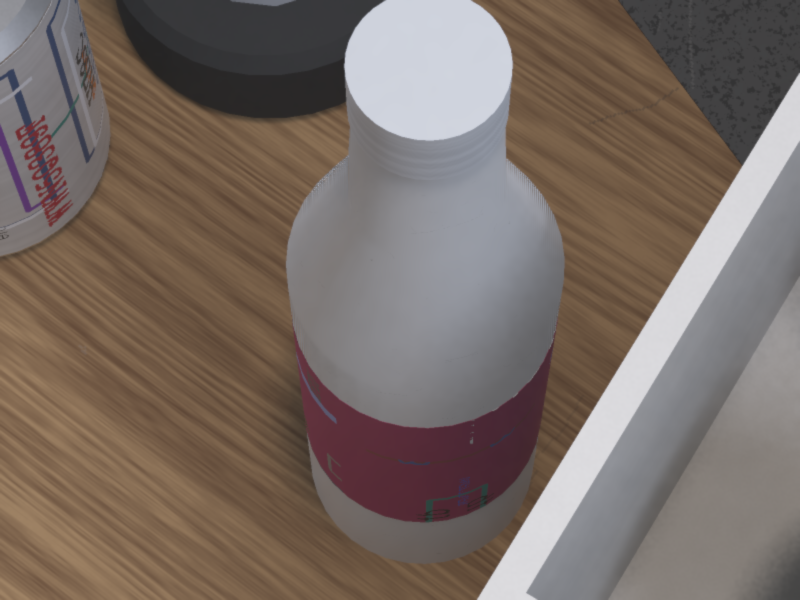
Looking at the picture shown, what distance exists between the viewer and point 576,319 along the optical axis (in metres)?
0.65

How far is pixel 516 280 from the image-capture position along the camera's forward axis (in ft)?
1.59

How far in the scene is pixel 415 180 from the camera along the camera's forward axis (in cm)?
43.4

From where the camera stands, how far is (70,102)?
610 millimetres

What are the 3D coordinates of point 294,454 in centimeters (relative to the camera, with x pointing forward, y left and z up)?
(63.6, 2.8, -4.2)

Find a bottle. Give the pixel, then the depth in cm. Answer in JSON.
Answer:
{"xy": [424, 292], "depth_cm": 47.2}

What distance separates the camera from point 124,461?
2.086 ft

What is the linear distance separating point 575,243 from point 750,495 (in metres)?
0.09

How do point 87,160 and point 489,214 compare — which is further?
point 87,160

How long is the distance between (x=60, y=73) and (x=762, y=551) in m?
0.22

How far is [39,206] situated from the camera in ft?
2.09

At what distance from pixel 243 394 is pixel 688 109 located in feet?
0.50

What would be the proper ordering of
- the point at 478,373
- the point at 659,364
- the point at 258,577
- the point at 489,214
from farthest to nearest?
the point at 258,577 → the point at 478,373 → the point at 489,214 → the point at 659,364

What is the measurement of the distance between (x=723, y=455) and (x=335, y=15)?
6.27 inches

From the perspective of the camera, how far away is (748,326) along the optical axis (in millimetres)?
564

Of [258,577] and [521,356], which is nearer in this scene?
[521,356]

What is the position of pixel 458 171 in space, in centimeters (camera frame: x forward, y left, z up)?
(43.0, -1.1, 2.3)

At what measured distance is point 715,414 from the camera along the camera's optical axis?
627mm
